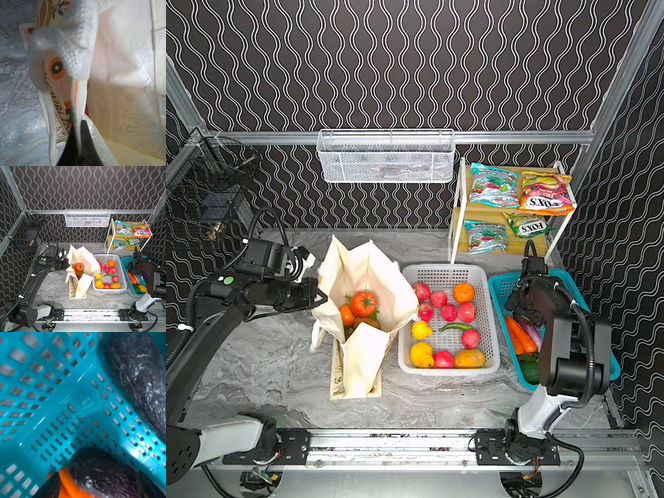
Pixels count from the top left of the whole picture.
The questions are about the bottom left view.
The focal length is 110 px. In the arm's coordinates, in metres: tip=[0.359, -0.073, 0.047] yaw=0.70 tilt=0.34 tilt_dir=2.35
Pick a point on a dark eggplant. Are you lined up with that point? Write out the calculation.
Dark eggplant: pixel (108, 464)
Spot straight below the gripper: (97, 476)
Gap right in the picture ~ 0.010 m
Gap up in the picture ~ 0.004 m
Picture right, in the arm's axes = (cos(yaw), sin(yaw)) = (cos(0.70), sin(0.70)) = (0.765, 0.644)
Picture up, in the arm's axes = (-sin(yaw), cos(yaw)) = (-0.644, 0.765)
Move = gap right * picture right + gap up * picture up = 0.010 * (0.765, 0.644) + 0.004 * (-0.644, 0.765) = (0.005, 0.010) m
Goal = tip + move = (0.359, -0.073) + (0.005, 0.010) = (0.364, -0.063) m
Distance to move = sqrt(0.005**2 + 0.010**2) = 0.011 m
Lined up (within 0.02 m)? 0.011 < 0.02, so yes
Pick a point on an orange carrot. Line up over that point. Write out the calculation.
Orange carrot: pixel (69, 490)
Spot straight below the gripper: (97, 476)
Gap right in the picture ~ -0.027 m
Gap up in the picture ~ -0.020 m
Picture right, in the arm's axes = (cos(yaw), sin(yaw)) = (cos(0.70), sin(0.70)) = (0.765, 0.644)
Picture up, in the arm's axes = (-sin(yaw), cos(yaw)) = (-0.644, 0.765)
Move = gap right * picture right + gap up * picture up = -0.027 * (0.765, 0.644) + (-0.020) * (-0.644, 0.765) = (-0.008, -0.033) m
Goal = tip + move = (0.359, -0.073) + (-0.008, -0.033) = (0.351, -0.106) m
Distance to move = sqrt((-0.008)**2 + (-0.033)**2) = 0.034 m
Lined up already (within 0.02 m)? 0.034 >= 0.02, so no
